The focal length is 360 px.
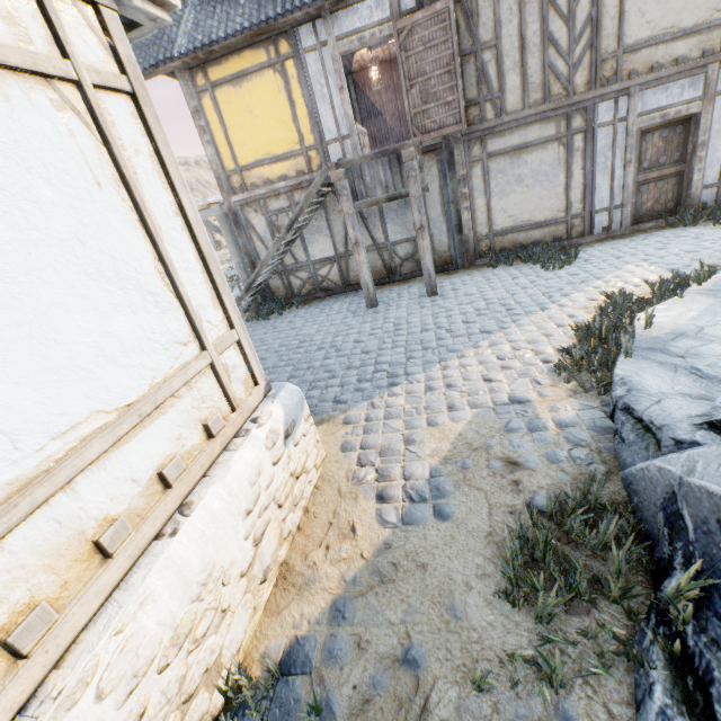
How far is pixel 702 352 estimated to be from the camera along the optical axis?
3.28 metres

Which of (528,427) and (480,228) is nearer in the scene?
(528,427)

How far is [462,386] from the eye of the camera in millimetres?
4551

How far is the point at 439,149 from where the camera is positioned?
326 inches

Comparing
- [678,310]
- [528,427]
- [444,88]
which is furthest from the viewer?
[444,88]

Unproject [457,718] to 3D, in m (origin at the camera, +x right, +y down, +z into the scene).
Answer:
(0.50, 1.85, 1.86)

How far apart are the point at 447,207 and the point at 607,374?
6.19 meters

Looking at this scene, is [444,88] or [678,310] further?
[444,88]

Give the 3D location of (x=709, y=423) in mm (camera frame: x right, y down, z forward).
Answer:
(2280, 409, 2357)

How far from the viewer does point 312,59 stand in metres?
7.88

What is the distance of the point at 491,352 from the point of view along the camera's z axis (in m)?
5.16

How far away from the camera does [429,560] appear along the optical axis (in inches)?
104

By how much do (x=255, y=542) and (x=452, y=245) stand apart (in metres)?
8.45

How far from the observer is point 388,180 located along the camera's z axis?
23.5 feet

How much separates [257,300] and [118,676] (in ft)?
32.7

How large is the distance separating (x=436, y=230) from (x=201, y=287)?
7.57 m

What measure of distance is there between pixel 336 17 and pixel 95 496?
9.71 meters

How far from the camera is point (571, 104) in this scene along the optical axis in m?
7.64

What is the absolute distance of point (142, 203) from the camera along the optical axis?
2.33 m

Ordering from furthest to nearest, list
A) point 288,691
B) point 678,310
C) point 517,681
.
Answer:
point 678,310, point 288,691, point 517,681

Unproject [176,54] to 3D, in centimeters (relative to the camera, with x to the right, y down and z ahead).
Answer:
(-391, -650, 766)

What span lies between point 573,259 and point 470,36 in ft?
16.6

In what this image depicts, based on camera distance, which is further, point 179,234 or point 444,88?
point 444,88
